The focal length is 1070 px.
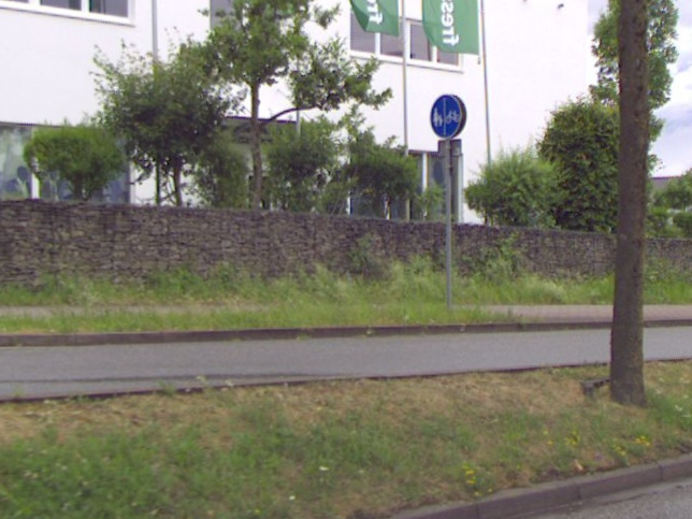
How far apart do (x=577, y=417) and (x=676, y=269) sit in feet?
59.0

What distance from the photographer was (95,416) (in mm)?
6129

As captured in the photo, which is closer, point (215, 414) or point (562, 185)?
point (215, 414)

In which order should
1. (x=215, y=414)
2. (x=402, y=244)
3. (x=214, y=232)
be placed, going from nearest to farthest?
(x=215, y=414) < (x=214, y=232) < (x=402, y=244)

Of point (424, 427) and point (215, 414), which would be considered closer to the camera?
point (215, 414)

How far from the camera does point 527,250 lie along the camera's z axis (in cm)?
2220

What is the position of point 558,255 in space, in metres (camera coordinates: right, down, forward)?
(4.53, -0.08, 22.96)

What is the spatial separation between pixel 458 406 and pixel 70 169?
36.0 ft

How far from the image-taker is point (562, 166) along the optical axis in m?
25.1

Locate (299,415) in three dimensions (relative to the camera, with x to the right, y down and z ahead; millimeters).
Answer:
(-303, 972, 6896)

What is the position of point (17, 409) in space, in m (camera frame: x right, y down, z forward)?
(-1.85, 0.82, 5.97)

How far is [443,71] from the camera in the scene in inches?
1338

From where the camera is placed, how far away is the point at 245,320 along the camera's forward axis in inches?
481

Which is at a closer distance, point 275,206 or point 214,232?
point 214,232

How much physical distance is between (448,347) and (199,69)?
34.6ft

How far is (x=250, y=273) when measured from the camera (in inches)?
694

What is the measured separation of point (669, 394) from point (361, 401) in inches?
121

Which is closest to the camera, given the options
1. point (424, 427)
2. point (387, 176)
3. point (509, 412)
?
point (424, 427)

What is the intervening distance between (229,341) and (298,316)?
181 cm

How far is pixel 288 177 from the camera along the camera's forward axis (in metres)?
20.1

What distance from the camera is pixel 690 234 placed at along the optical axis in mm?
26233

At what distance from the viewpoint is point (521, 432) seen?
7.49 metres

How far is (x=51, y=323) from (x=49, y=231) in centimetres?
517
